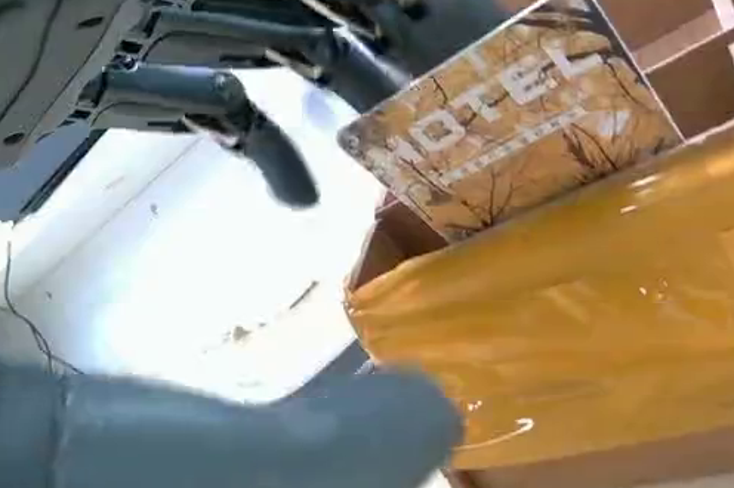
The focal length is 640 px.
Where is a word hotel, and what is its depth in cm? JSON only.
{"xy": [512, 113], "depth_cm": 11.7}
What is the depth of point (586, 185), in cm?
12.8
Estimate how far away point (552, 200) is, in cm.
13.3
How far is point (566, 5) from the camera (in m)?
0.099
